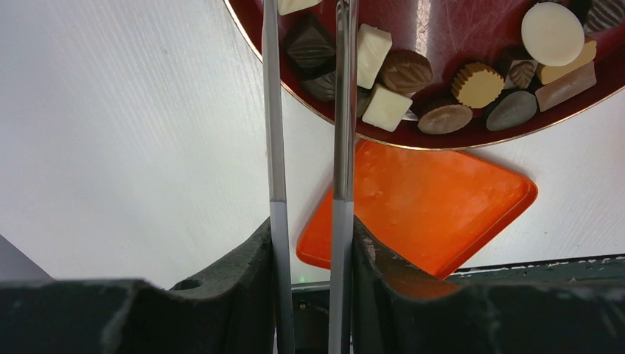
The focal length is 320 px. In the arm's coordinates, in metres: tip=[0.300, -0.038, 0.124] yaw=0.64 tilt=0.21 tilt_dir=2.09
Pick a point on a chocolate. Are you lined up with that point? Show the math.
Chocolate: at (407, 68)
Spot straight below the gripper: (310, 106)
Error right in the image ≈ 0.063 m
Error up in the image ≈ 0.034 m
Image right, in the arm's axes = (cos(yaw), sin(yaw)) = (cos(0.64), sin(0.64)) = (0.802, 0.597)
Image up, in the arm's axes = (-sin(yaw), cos(yaw)) = (-0.597, 0.802)
Move = error right * image right + error up * image up = 0.063 * (0.802, 0.597) + 0.034 * (-0.597, 0.802) = (0.030, 0.065) m
New position = tip + move = (0.300, -0.038) + (0.030, 0.065) = (0.330, 0.027) m
Distance to move = sqrt(0.030^2 + 0.065^2) = 0.072 m
Lined up (within 0.02 m)? 0.072 >= 0.02, so no
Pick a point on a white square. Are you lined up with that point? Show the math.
White square: at (389, 105)
Spot straight below the gripper: (310, 106)
Error right in the image ≈ 0.055 m
Error up in the image ≈ 0.009 m
Image right, in the arm's axes = (cos(yaw), sin(yaw)) = (cos(0.64), sin(0.64)) = (0.802, 0.597)
Image up, in the arm's axes = (-sin(yaw), cos(yaw)) = (-0.597, 0.802)
Move = error right * image right + error up * image up = 0.055 * (0.802, 0.597) + 0.009 * (-0.597, 0.802) = (0.039, 0.040) m
New position = tip + move = (0.300, -0.038) + (0.039, 0.040) = (0.339, 0.002) m
Distance to move = sqrt(0.039^2 + 0.040^2) = 0.056 m
Lined up (within 0.02 m)? 0.056 >= 0.02, so no
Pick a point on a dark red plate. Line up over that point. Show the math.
Dark red plate: at (458, 31)
Spot straight below the gripper: (310, 106)
Error right in the image ≈ 0.097 m
Error up in the image ≈ 0.053 m
Image right, in the arm's axes = (cos(yaw), sin(yaw)) = (cos(0.64), sin(0.64)) = (0.802, 0.597)
Image up, in the arm's axes = (-sin(yaw), cos(yaw)) = (-0.597, 0.802)
Move = error right * image right + error up * image up = 0.097 * (0.802, 0.597) + 0.053 * (-0.597, 0.802) = (0.046, 0.100) m
New position = tip + move = (0.300, -0.038) + (0.046, 0.100) = (0.346, 0.062) m
Distance to move = sqrt(0.046^2 + 0.100^2) = 0.110 m
Lined up already (within 0.02 m)? 0.110 >= 0.02, so no
